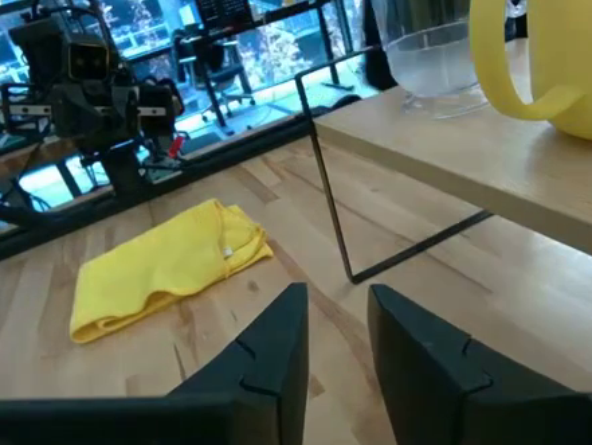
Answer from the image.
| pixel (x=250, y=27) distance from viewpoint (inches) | 179 |
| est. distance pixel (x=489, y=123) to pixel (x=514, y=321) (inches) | 6 |
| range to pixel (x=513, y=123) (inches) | 8 |
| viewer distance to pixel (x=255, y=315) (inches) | 15 |
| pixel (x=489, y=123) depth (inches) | 9 |
